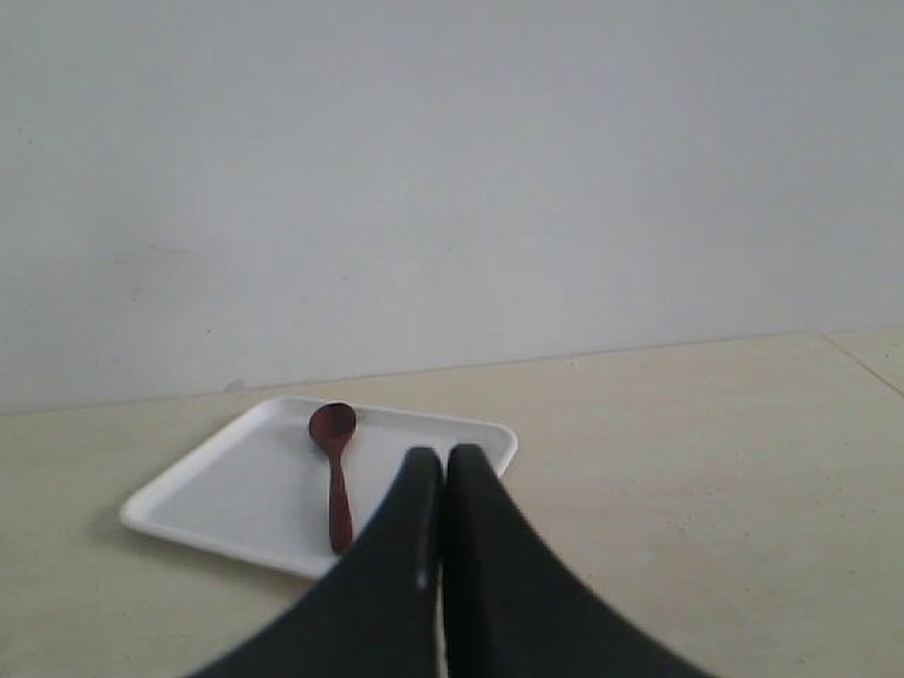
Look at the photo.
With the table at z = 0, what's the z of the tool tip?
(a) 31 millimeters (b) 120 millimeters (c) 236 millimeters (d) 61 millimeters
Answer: (c) 236 millimeters
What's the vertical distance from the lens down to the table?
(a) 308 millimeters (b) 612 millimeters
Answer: (a) 308 millimeters
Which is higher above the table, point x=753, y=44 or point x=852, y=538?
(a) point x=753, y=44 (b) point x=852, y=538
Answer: (a) point x=753, y=44
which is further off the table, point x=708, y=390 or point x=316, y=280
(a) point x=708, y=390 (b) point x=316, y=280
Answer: (b) point x=316, y=280
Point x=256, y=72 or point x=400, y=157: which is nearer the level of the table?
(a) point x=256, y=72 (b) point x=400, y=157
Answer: (b) point x=400, y=157
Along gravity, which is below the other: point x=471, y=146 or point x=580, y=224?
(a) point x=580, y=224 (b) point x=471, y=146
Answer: (a) point x=580, y=224
